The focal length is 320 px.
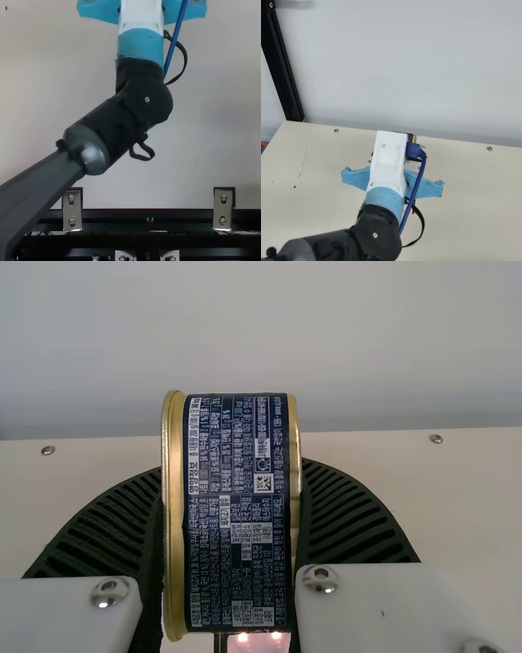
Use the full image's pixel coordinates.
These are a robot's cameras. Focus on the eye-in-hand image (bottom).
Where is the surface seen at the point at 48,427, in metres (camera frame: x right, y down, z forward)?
(-0.259, -0.029, 0.385)

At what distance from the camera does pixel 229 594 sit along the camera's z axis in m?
0.100

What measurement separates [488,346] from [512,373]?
0.054 meters

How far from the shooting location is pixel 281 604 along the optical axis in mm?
100

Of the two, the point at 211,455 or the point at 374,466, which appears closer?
the point at 211,455

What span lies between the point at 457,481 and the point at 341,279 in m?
0.227

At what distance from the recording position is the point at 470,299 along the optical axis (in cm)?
31.4

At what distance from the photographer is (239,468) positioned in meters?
0.102

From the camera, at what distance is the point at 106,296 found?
303mm

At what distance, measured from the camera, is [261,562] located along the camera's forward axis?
3.95 inches

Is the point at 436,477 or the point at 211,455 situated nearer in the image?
the point at 211,455

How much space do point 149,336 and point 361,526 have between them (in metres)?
0.319

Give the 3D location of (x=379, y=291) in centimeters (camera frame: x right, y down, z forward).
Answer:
(11.6, -15.6, 30.9)

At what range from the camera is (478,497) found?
0.990 ft

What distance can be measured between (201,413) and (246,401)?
0.015 meters

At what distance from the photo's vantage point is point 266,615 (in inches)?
3.94

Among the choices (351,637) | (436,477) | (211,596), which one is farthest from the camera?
(436,477)
